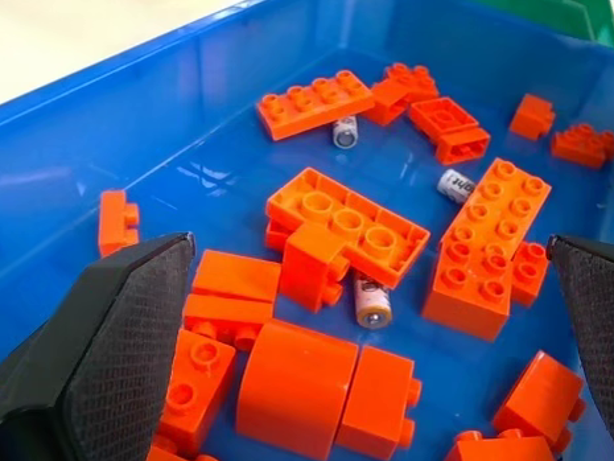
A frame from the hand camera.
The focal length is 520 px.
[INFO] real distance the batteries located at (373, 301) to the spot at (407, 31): 23cm
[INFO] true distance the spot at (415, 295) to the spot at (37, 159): 16cm
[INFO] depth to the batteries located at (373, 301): 20cm
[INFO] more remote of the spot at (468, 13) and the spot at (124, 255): the spot at (468, 13)
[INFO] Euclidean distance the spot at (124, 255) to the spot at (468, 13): 32cm
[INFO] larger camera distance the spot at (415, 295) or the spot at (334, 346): the spot at (415, 295)
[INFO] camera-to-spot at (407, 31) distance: 36cm
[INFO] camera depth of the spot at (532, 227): 26cm
